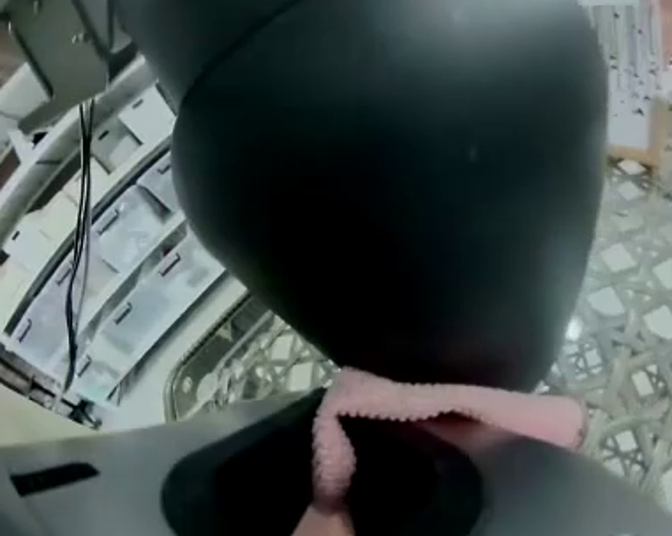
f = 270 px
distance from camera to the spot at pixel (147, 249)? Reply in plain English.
It's 1.36 m away.

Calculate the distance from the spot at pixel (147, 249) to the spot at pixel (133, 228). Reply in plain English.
It's about 0.15 m.

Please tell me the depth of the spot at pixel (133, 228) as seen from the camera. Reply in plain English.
The depth is 1.27 m.

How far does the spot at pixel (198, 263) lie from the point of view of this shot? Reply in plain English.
It's roughly 1.58 m from the lens.

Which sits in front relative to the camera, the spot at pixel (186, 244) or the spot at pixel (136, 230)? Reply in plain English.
I'd say the spot at pixel (136, 230).

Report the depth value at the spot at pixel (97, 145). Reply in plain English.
About 1.09 m.

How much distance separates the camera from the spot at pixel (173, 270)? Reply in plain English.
Looks like 1.49 m.

